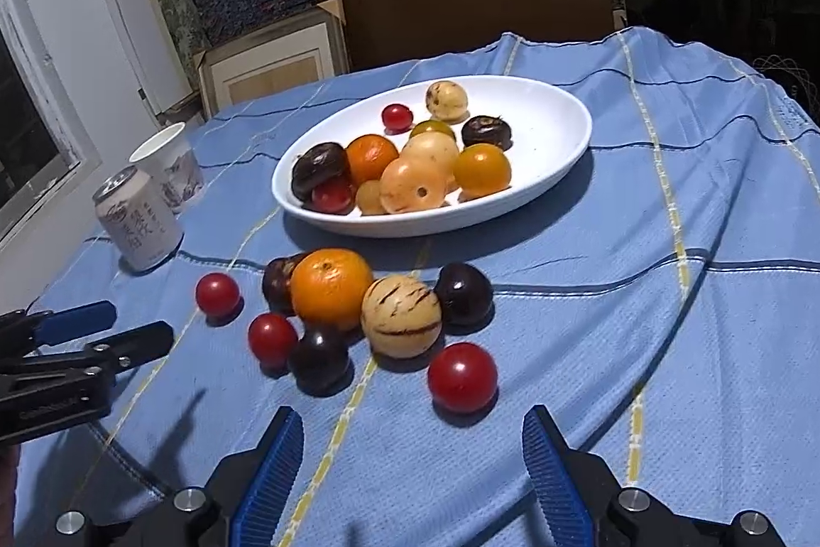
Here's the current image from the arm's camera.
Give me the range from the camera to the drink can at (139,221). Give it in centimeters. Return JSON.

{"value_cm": 33}

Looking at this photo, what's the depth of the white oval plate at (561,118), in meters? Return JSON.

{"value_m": 0.32}

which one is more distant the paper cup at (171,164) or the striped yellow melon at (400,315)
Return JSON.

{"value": "paper cup"}

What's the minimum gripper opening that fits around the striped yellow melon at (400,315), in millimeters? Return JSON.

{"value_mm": 38}

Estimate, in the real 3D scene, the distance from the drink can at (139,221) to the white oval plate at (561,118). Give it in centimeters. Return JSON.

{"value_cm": 37}

